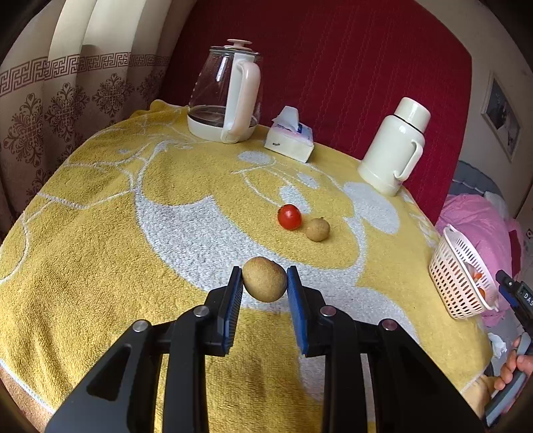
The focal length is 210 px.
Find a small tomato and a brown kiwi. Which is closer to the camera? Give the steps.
Small tomato: at (289, 216), depth ≈ 22.3 cm
Brown kiwi: at (264, 279), depth ≈ 10.8 cm
Depths: 10.8 < 22.3
Closer to the camera: brown kiwi
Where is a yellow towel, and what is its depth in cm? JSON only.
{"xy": [100, 233], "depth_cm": 14.6}
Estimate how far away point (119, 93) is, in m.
0.436
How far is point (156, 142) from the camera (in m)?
0.275
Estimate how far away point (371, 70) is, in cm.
69.9
